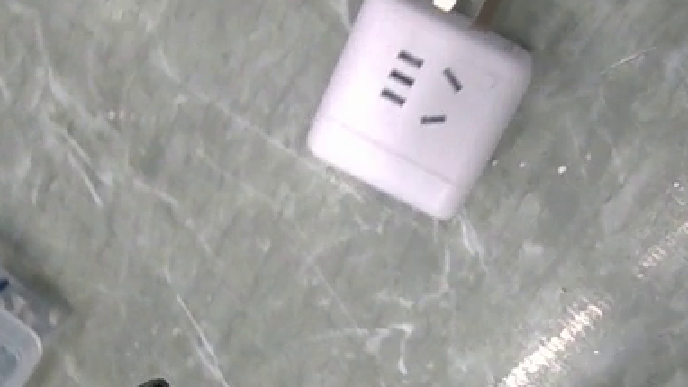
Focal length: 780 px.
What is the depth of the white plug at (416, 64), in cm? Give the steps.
Actual size ≈ 5.6 cm
Edges: (352, 33), (513, 113)
Apparent size = √((513 - 352)² + (113 - 33)²) = 180 px
Depth = focal length · actual size / apparent size = 780 · 5.6 / 180 = 24.3 cm
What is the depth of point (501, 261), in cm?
32.1
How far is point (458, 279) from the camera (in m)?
0.326
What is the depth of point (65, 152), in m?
0.323
